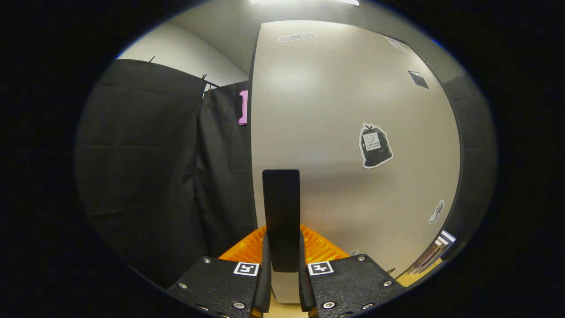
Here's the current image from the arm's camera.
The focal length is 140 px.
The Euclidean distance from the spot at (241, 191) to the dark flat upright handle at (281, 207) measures 0.760 metres.
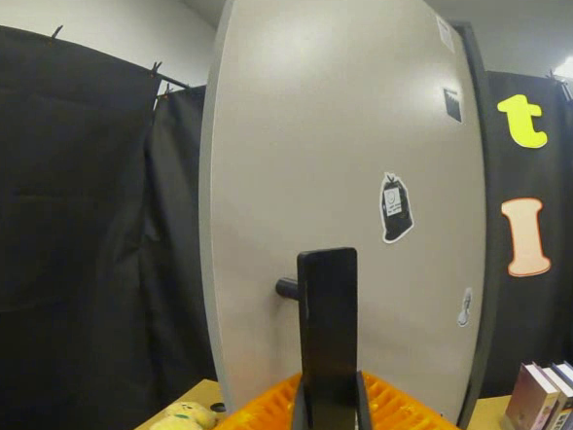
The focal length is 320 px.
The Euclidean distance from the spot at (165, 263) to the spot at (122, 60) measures 0.996 metres.
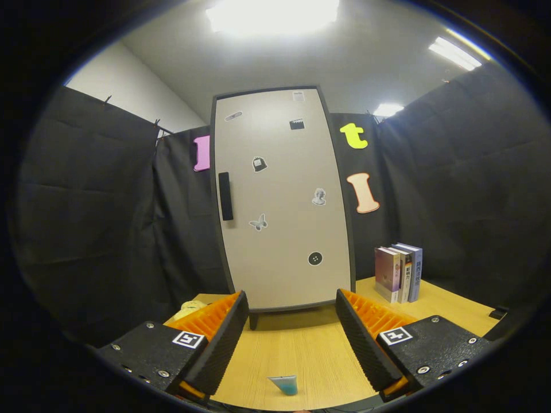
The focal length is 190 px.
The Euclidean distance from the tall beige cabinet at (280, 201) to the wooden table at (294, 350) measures 0.476 metres.
